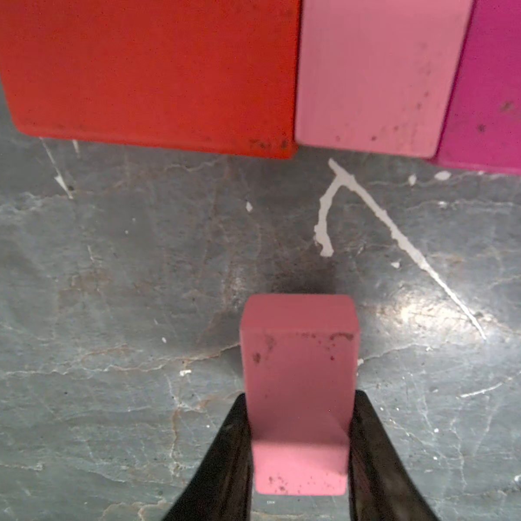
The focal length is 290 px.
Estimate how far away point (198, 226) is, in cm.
8.3
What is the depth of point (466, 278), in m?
0.082
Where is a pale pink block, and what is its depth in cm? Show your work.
Pixel: (378, 49)
Endpoints: (298, 66), (453, 79)
Size in the image = √((453 - 298)² + (79 - 66)²) = 156 px
Real size ≈ 2.8 cm
Distance from the camera = focal length · real size / size in the image = 290 · 2.8 / 156 = 5.2 cm
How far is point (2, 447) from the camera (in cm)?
13.2
